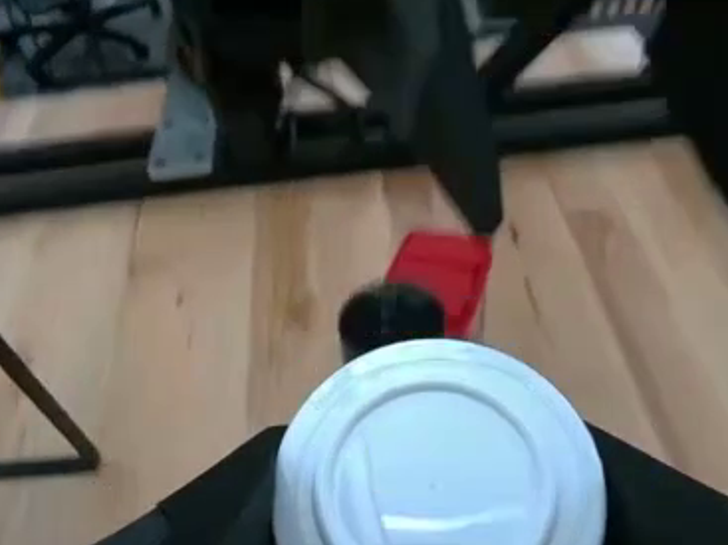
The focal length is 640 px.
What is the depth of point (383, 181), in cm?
50.3
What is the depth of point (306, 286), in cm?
43.5
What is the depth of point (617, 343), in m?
0.384
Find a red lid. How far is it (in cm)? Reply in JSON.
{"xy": [441, 260], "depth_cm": 32.0}
